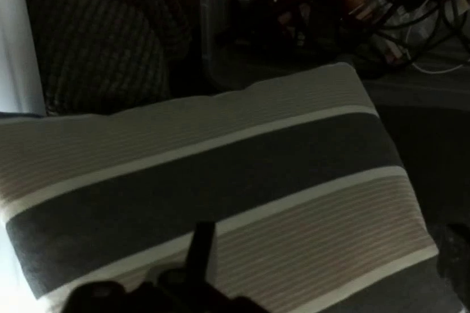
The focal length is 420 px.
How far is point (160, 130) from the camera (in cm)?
38.0
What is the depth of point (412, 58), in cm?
70.3
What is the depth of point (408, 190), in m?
0.431
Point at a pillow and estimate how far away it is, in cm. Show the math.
Pixel: (266, 158)
Opposite edges: (12, 241), (413, 194)
Apparent size = sqrt((413 - 12)^2 + (241 - 194)^2) = 404 px
Real size: about 37.5 cm
Depth = focal length * real size / apparent size = 420 * 37.5 / 404 = 39.0 cm
